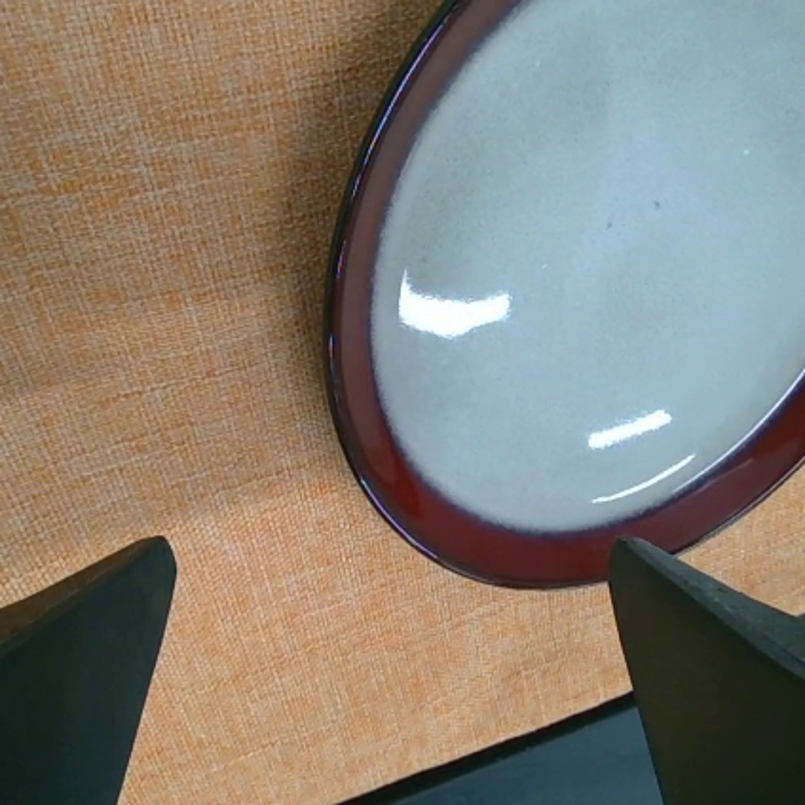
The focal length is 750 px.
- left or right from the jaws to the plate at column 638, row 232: Right
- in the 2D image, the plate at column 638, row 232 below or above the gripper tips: Above
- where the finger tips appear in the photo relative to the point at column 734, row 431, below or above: Below
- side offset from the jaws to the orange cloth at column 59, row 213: 0.07 m left
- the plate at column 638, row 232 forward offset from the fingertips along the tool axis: 0.10 m
